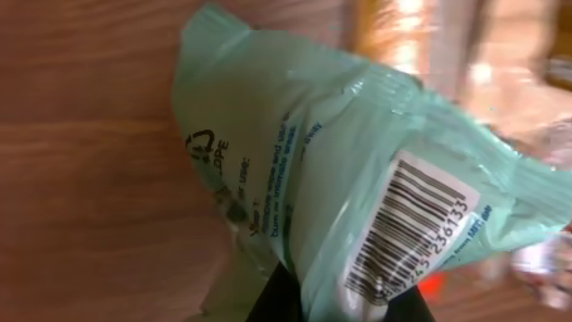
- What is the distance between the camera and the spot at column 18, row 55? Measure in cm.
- 29.1 centimeters
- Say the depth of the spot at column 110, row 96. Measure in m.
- 0.298 meters
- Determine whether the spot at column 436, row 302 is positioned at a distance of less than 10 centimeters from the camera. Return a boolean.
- false
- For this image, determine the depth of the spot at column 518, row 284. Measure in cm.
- 34.1 centimeters
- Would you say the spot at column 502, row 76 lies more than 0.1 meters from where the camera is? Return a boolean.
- true
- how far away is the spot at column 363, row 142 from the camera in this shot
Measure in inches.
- 2.9 inches
